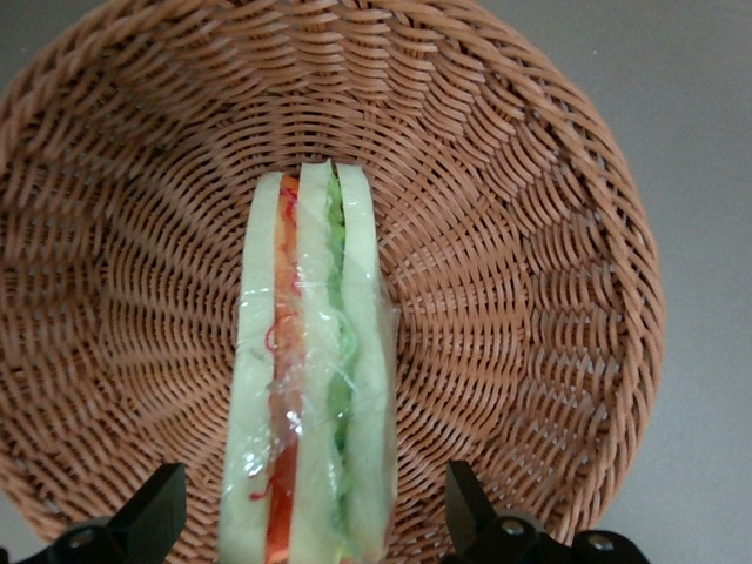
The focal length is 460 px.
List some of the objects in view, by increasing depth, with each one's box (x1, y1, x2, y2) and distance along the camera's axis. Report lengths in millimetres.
wrapped sandwich: [219, 161, 396, 564], 161 mm
brown wicker basket: [0, 0, 664, 563], 222 mm

